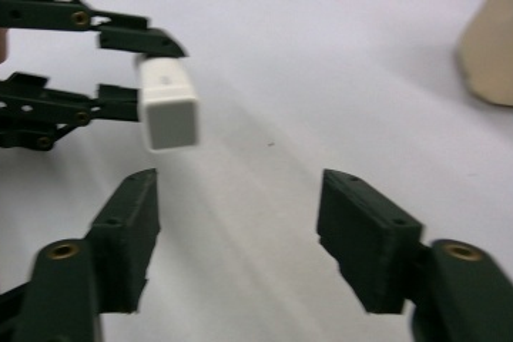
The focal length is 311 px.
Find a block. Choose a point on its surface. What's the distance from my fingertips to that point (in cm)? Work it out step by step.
Where the fingertips would meet: at (235, 188), depth ≈ 11.2 cm
Block: at (168, 110), depth ≈ 11.5 cm
Forward = object depth - fingertip depth = 11.5 - 11.2 = 0.3 cm
Right of the fingertips ≈ -2.5 cm
Down from the fingertips ≈ -2.9 cm
Distance = √(forward² + right² + down²) = √(0.3² + (-2.5)² + (-2.9)²) = 3.8 cm
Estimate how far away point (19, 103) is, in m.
0.137
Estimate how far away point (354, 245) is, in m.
0.082
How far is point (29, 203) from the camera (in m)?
0.206
